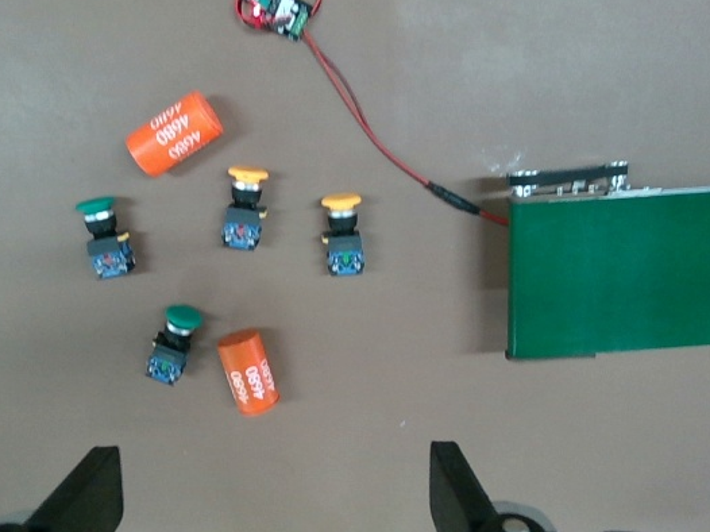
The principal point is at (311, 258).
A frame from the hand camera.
**What translation, in centimeters, carries the fingertip point onto the orange cylinder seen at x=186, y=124? Express it along the camera axes: x right, y up, z forward.**
(-10.3, 18.4, 31.1)

